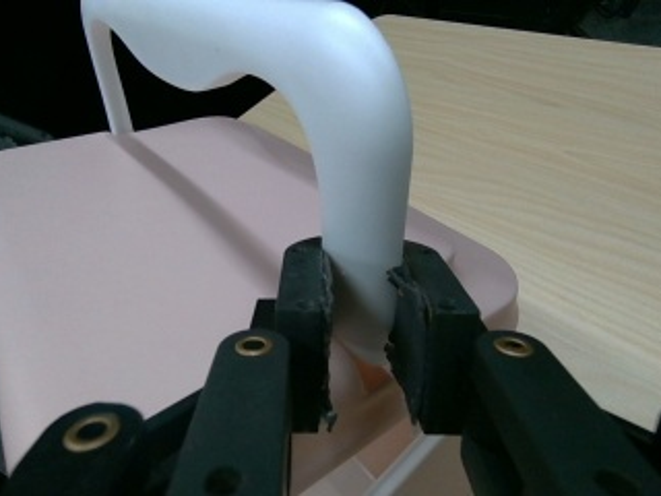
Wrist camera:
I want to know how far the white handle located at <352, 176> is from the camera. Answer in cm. 8.4 cm
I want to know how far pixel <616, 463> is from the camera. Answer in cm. 4.9 cm
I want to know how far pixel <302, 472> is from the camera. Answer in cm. 9.7 cm
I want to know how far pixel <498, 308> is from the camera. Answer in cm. 16.5 cm
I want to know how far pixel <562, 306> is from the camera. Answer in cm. 29.8 cm
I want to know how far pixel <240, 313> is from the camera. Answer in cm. 12.4 cm
